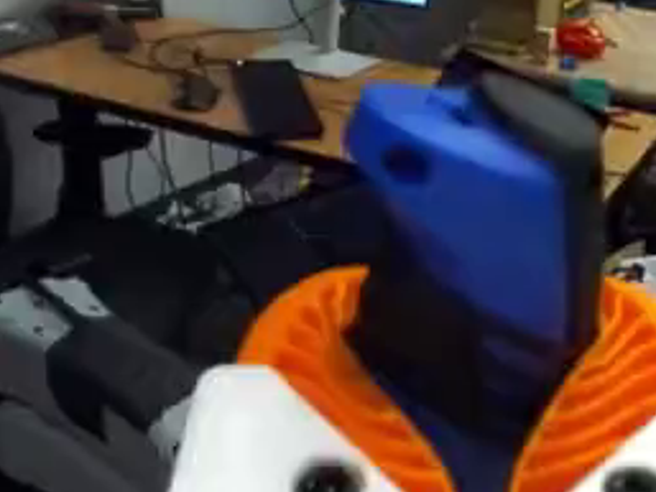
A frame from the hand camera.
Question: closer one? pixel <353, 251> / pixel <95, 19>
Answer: Pixel <353, 251> is closer.

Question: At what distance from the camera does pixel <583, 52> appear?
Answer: Roughly 2.32 meters.

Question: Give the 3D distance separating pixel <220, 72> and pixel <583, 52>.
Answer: roughly 0.93 meters

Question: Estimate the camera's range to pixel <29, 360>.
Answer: It's roughly 0.53 meters from the lens.

